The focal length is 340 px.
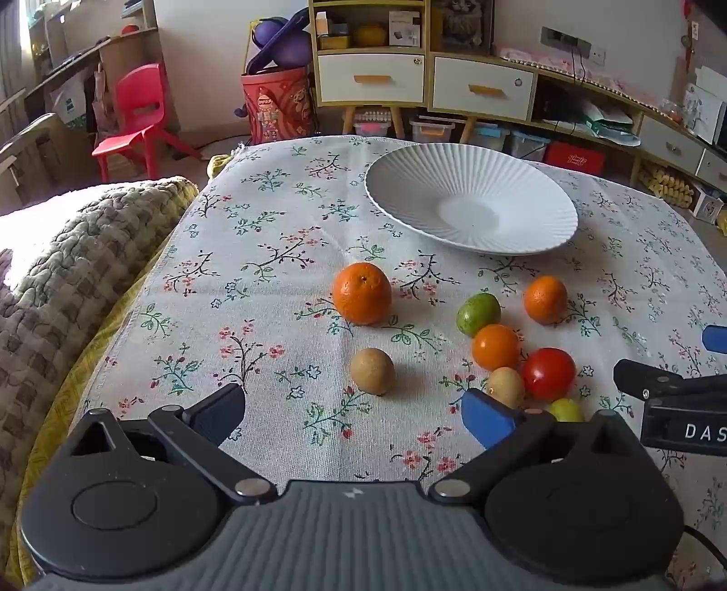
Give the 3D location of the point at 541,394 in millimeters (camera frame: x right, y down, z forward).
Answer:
(113, 50, 178)

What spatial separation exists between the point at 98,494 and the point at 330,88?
4.036 ft

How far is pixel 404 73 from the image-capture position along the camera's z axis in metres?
0.92

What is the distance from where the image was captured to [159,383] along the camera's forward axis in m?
0.20

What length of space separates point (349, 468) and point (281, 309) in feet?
0.41

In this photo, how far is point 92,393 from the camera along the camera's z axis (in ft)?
0.62

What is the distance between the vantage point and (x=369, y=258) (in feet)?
0.92

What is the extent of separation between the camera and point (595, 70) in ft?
2.59

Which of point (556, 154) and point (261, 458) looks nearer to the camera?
point (261, 458)

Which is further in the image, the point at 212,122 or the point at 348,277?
the point at 212,122

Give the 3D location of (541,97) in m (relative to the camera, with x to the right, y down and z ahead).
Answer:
(0.688, -0.781, 0.916)

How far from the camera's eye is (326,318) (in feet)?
0.79

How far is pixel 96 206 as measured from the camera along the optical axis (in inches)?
11.14

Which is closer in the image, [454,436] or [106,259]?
[454,436]

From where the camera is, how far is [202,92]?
1208 mm

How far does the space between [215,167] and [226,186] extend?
11.6cm

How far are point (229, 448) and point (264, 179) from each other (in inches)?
11.90

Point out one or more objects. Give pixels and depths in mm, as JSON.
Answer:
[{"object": "empty white ribbed plate", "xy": [473, 200], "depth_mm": 333}, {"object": "small yellow-green fruit", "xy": [566, 410], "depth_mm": 164}, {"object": "quilted blanket", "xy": [68, 273], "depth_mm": 231}, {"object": "red tomato", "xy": [549, 374], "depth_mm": 175}, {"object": "orange tomato", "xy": [495, 347], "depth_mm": 193}, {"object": "red chair", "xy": [136, 118], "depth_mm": 1015}]
